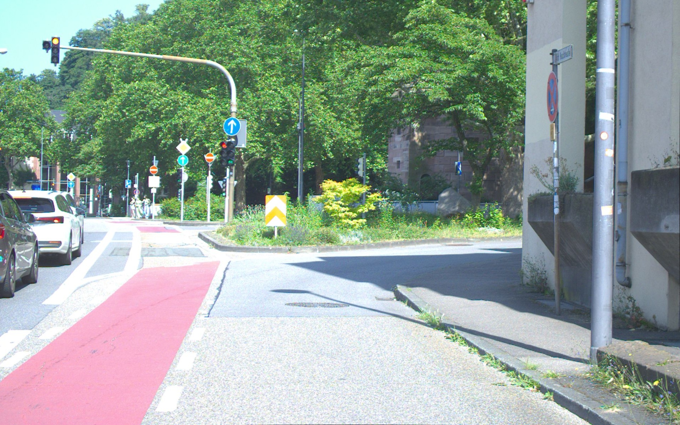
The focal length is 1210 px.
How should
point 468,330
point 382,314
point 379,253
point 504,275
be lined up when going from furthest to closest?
point 379,253
point 504,275
point 382,314
point 468,330

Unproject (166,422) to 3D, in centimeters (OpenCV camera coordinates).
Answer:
(-113, 140, 801)

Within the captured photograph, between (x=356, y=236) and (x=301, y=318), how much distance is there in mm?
17093

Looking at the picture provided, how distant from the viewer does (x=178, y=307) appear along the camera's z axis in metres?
15.6

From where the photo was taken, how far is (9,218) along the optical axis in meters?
16.4

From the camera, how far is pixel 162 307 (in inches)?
612

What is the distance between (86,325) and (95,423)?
18.7 ft

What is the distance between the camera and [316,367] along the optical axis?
34.3ft

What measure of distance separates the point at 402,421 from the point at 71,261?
17.2m

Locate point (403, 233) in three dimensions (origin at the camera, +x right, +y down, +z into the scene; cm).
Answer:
(178, 67, 3279)

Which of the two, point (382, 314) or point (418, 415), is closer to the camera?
point (418, 415)

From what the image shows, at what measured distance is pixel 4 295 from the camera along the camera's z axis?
1701 centimetres

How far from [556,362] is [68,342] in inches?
188

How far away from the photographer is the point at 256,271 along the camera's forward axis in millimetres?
22575

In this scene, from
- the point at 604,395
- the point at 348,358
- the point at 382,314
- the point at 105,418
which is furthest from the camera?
the point at 382,314

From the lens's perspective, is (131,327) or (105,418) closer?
(105,418)

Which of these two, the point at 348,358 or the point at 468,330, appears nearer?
the point at 348,358

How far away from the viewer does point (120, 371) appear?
398 inches

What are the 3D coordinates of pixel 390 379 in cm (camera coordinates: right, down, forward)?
(43, 139, 991)

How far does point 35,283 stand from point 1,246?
3.16 m

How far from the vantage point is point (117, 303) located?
53.2 ft

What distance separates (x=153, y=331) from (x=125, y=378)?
10.7 ft

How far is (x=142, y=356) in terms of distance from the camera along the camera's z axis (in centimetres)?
1102
